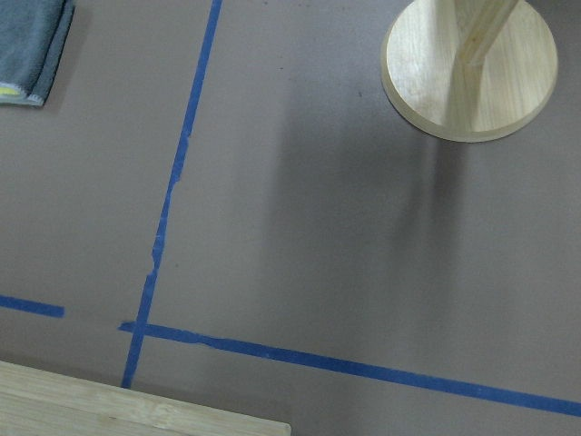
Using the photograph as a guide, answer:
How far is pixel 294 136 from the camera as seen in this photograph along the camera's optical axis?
0.380 meters

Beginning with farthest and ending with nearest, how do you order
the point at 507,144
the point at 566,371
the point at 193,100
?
the point at 193,100 → the point at 507,144 → the point at 566,371

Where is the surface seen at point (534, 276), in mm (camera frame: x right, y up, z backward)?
(193, -48, -334)

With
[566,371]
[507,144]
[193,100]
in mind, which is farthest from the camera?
[193,100]

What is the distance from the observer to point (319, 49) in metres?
0.397

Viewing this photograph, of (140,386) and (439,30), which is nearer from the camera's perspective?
(140,386)

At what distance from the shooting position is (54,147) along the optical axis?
40.4 cm

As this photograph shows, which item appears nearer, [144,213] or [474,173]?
[474,173]

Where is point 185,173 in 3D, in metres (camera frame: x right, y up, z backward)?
(-0.097, 0.040, -0.384)

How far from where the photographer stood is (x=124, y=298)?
36.5cm

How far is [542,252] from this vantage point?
337 mm

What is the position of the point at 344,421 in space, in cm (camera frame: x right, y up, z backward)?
(4.1, -16.0, -32.6)

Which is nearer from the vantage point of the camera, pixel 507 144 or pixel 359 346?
pixel 359 346

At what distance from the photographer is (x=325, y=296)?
34.8 centimetres

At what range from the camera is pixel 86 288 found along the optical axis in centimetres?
37.1

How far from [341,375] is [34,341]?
0.878 feet

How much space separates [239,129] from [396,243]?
17.5cm

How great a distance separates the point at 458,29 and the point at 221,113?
0.226m

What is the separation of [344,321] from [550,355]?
0.520ft

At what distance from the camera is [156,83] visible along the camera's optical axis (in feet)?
1.335

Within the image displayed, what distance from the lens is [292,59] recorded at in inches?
15.63

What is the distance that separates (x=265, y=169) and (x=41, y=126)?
229 millimetres

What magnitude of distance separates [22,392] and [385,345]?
0.299m
